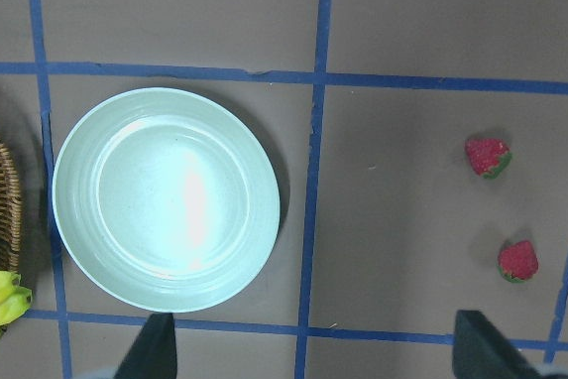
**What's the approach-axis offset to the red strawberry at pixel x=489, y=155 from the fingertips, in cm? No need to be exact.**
roughly 22 cm

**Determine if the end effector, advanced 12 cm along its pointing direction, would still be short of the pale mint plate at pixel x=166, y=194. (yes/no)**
yes

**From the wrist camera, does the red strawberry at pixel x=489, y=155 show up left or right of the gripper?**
right

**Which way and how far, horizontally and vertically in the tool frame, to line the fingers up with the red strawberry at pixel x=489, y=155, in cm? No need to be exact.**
15 cm to the right, then 4 cm up

